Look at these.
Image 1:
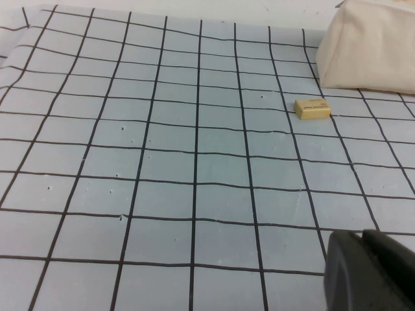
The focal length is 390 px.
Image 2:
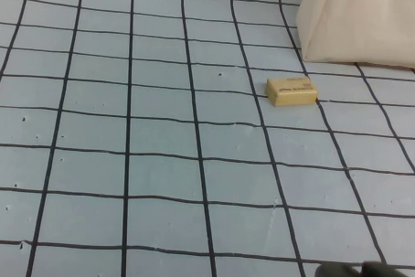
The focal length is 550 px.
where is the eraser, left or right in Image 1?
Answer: Right
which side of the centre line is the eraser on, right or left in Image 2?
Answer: Right
